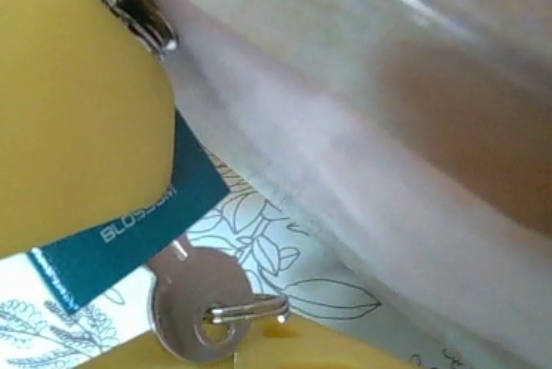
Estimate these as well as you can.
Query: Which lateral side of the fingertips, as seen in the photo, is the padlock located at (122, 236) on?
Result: Left
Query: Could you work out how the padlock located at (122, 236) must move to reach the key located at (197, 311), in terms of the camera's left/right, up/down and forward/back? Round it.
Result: Right by 0.01 m / down by 0.01 m / forward by 0.01 m
